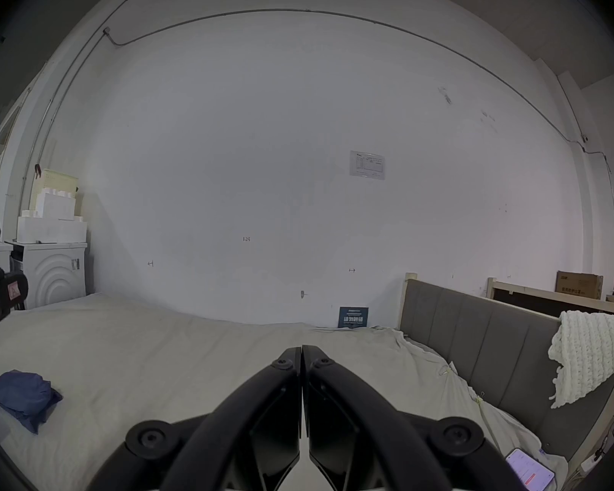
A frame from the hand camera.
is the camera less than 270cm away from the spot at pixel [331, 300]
Yes.
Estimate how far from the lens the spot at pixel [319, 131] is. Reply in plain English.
The depth of the spot at pixel [319, 131] is 120.6cm.
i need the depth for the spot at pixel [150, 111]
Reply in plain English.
Looking through the camera, the spot at pixel [150, 111] is about 114.2cm away.
